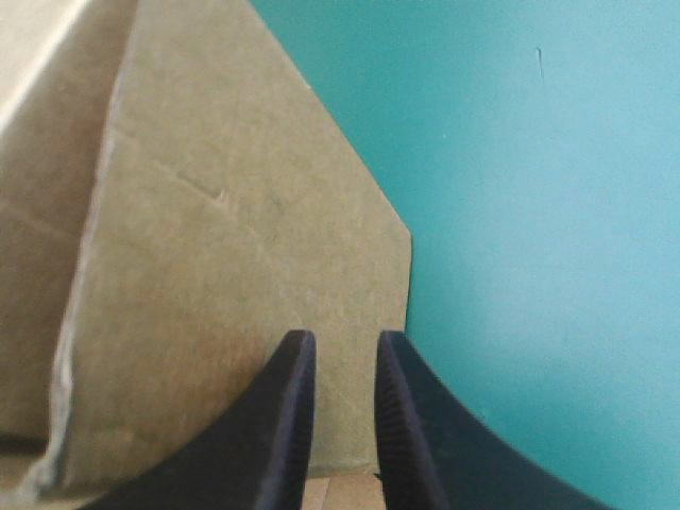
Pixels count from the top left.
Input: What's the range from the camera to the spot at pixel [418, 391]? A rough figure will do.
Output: 4 inches.
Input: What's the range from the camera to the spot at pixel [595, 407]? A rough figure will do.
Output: 8 inches.
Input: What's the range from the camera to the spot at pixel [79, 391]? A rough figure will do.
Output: 3 inches.
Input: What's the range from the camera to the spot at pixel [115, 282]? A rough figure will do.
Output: 3 inches.
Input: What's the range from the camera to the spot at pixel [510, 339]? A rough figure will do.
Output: 9 inches.
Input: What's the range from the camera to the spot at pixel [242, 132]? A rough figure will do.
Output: 4 inches.
